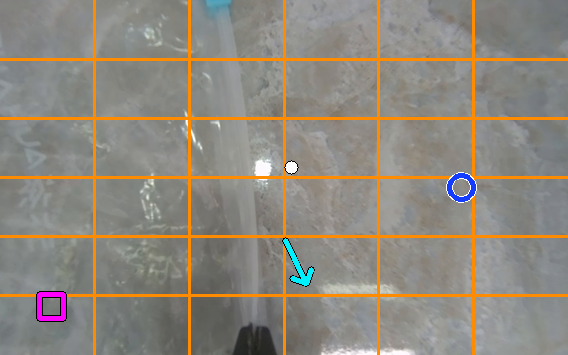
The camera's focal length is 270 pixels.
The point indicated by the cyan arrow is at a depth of four inches.
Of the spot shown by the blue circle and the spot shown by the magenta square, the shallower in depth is the spot shown by the magenta square.
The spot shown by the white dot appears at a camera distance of four inches.
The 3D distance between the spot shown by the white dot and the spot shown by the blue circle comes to three inches.
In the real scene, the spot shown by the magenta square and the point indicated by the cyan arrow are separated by four inches, point to point.
